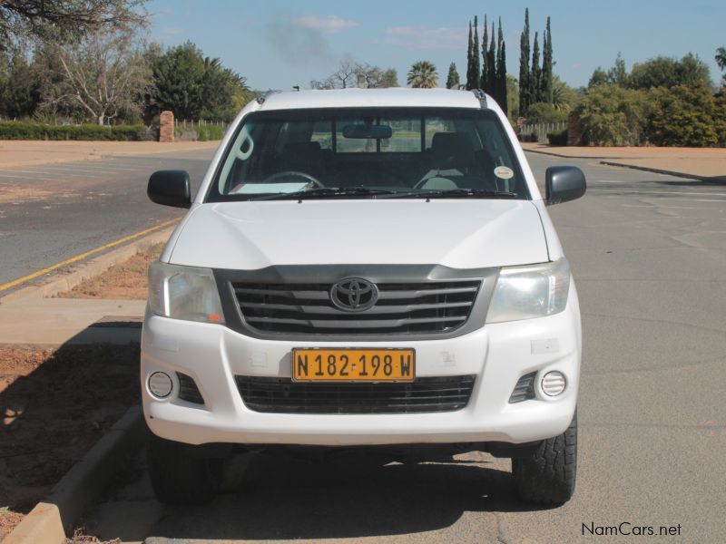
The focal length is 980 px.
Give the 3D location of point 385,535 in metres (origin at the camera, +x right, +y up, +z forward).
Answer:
(0.09, -1.10, 4.12)

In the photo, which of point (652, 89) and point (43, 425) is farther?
point (652, 89)

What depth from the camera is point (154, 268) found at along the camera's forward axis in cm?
418

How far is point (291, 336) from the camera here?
3830 millimetres

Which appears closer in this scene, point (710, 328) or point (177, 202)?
point (177, 202)

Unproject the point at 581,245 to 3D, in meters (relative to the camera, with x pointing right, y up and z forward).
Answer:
(3.07, 0.38, 13.83)

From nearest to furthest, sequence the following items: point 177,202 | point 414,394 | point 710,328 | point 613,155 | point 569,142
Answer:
point 414,394
point 177,202
point 710,328
point 613,155
point 569,142

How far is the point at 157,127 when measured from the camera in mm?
69312

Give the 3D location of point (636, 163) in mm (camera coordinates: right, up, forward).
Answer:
(10771, 4269, 38719)

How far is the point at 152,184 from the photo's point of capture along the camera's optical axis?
5.33 m

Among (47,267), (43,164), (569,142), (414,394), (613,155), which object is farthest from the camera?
(569,142)

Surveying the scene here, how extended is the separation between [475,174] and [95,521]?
2.61 metres

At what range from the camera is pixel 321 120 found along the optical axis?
5.66 metres

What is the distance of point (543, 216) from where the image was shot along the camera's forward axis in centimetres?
461

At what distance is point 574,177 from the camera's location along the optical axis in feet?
17.6

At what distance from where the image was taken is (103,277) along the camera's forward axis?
1066 centimetres

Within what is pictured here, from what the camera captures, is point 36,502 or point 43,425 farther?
point 43,425

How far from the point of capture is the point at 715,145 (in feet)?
202

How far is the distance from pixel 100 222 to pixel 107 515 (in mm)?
12795

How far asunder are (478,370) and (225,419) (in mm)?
1008

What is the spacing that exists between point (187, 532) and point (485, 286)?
64.5 inches

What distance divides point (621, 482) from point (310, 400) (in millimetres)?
1716

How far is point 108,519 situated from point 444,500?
1.51 metres
